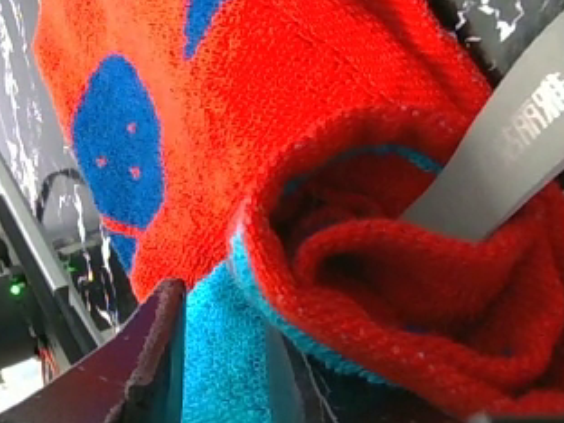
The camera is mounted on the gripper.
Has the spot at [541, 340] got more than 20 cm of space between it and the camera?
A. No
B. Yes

A.

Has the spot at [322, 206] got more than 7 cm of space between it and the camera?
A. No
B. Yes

B.

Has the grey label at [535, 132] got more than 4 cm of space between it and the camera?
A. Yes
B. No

A.

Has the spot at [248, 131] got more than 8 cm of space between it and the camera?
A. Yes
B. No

A.

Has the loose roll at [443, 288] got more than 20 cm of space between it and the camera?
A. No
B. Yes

A.

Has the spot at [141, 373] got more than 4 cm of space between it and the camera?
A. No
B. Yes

B.

